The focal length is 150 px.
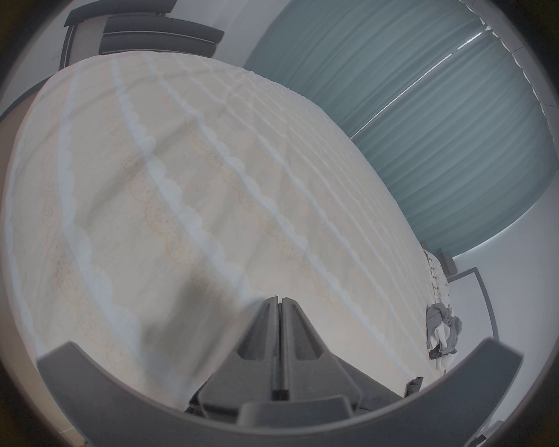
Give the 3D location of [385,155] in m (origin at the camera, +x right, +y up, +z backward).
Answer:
(0.991, 0.630, -1.142)

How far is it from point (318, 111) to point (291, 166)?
0.847m

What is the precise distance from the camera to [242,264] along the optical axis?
11.5cm

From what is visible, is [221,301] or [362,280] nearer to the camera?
[221,301]

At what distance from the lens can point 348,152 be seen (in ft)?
1.960

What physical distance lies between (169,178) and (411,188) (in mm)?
1729

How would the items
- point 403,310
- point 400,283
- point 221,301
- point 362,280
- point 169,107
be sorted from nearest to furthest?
1. point 221,301
2. point 169,107
3. point 362,280
4. point 403,310
5. point 400,283

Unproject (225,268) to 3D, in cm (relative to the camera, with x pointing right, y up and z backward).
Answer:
(-3.9, -3.3, -10.5)

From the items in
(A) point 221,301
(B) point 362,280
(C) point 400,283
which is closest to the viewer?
(A) point 221,301

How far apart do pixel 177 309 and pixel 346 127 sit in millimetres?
1653

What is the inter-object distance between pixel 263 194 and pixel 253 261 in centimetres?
7.6

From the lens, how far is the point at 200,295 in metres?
0.087

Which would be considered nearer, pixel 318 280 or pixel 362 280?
pixel 318 280

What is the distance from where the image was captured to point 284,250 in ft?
0.478

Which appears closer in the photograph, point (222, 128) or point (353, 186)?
point (222, 128)

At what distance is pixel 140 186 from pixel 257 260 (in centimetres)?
11.2

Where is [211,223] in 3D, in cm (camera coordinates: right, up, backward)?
(-5.4, 0.0, -11.4)

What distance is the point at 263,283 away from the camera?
11.7 cm

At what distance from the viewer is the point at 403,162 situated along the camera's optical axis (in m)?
1.072

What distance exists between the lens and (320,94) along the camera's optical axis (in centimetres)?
116.6

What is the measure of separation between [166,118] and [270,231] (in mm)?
178

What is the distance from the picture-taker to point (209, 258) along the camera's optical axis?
10.2 cm

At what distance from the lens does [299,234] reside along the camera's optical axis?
0.548 feet
